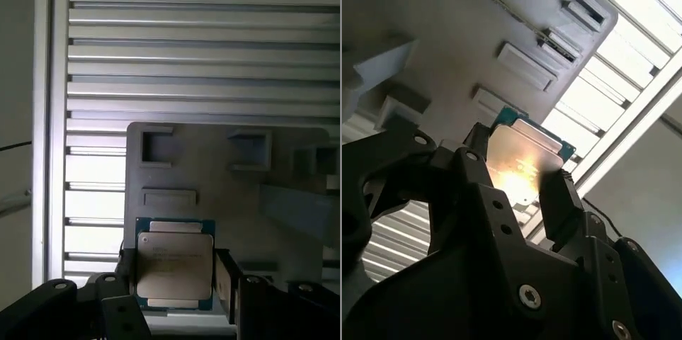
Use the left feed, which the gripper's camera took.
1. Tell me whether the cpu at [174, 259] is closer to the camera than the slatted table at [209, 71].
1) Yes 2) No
1) Yes
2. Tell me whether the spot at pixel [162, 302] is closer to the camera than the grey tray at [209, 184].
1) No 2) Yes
2) Yes
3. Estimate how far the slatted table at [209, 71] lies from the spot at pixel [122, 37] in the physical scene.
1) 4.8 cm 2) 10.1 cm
2) 10.1 cm
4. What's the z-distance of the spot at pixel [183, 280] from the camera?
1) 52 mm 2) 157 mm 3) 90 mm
2) 157 mm
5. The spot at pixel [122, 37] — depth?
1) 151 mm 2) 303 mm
2) 303 mm
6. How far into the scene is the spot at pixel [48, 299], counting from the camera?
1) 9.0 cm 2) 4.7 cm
1) 9.0 cm
